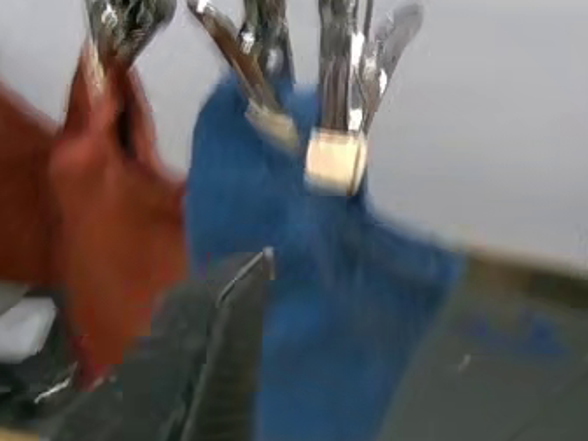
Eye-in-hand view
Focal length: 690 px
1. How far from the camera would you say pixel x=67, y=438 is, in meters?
Close to 0.068 meters.
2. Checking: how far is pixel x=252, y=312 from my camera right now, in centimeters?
I'd say 8.9 centimeters.
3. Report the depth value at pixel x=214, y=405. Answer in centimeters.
I'd estimate 7.1 centimeters.
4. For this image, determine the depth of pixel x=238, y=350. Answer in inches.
It's roughly 3.2 inches from the lens.
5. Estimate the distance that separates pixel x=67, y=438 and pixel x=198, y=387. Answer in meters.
Somewhere around 0.013 meters.
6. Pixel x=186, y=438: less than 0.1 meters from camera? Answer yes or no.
Yes
